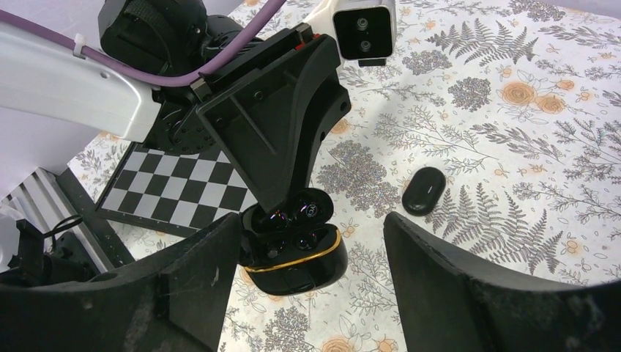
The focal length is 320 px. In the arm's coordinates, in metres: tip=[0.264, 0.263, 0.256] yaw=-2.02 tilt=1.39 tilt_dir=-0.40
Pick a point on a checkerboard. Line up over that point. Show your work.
Checkerboard: pixel (171, 192)
Where the gripper would land: (320, 230)
Error right in the image ≈ -0.288 m
Error up in the image ≈ 0.162 m
Image right, in the arm's axes = (cos(yaw), sin(yaw)) = (cos(-2.02), sin(-2.02)) = (-0.434, -0.901)
Image up, in the arm's axes = (-sin(yaw), cos(yaw)) = (0.901, -0.434)
Move = error right * image right + error up * image up = -0.288 * (-0.434, -0.901) + 0.162 * (0.901, -0.434) = (0.271, 0.189) m
New position = tip + move = (0.264, 0.263) + (0.271, 0.189) = (0.535, 0.452) m
Distance to move = sqrt(0.271^2 + 0.189^2) = 0.330 m
Lined up to begin with (within 0.02 m)? 0.330 >= 0.02, so no
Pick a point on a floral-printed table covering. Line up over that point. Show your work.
Floral-printed table covering: pixel (488, 104)
Where the gripper would land: (320, 230)
Error right in the image ≈ 0.181 m
Error up in the image ≈ 0.247 m
Image right, in the arm's axes = (cos(yaw), sin(yaw)) = (cos(-2.02), sin(-2.02)) = (-0.434, -0.901)
Image up, in the arm's axes = (-sin(yaw), cos(yaw)) = (0.901, -0.434)
Move = error right * image right + error up * image up = 0.181 * (-0.434, -0.901) + 0.247 * (0.901, -0.434) = (0.144, -0.270) m
New position = tip + move = (0.264, 0.263) + (0.144, -0.270) = (0.408, -0.007) m
Distance to move = sqrt(0.144^2 + (-0.270)^2) = 0.306 m
Lined up to begin with (within 0.02 m)? 0.306 >= 0.02, so no
